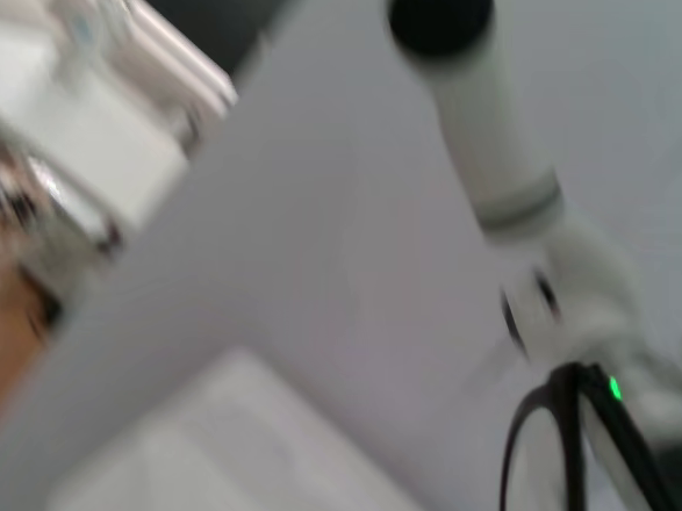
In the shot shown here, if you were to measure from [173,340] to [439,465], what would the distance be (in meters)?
0.295

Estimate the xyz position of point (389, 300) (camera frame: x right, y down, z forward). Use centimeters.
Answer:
(4.7, 4.3, 66.9)

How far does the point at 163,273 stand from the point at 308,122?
20.7 centimetres

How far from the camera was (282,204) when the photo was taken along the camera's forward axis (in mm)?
665

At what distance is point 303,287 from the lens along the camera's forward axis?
0.676 metres

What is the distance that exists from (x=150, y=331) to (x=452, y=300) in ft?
0.989

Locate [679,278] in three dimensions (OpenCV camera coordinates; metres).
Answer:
(0.298, 0.020, 0.621)

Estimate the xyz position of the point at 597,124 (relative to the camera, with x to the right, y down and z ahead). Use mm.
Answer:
(220, -112, 602)

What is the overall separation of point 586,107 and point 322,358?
33.5 centimetres

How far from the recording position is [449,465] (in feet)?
2.329

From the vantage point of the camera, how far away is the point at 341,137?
2.057ft

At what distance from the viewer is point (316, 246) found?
664 millimetres

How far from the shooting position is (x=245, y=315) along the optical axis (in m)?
0.690

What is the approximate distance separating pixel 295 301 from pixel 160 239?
0.143 meters

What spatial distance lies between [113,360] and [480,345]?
368 mm

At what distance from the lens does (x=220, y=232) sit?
67.6cm

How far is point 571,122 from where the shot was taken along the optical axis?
0.602 metres

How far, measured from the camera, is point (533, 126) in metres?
0.601
